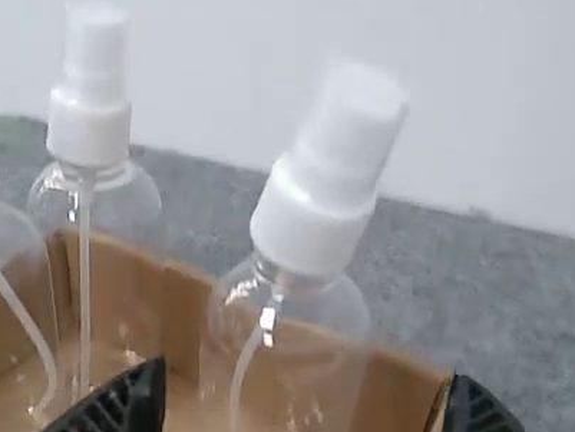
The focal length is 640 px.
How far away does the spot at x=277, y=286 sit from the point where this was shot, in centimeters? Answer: Approx. 14.7 centimeters.
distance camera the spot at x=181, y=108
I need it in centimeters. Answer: Approx. 42.0 centimeters.
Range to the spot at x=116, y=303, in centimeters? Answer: Approx. 22.3 centimeters.
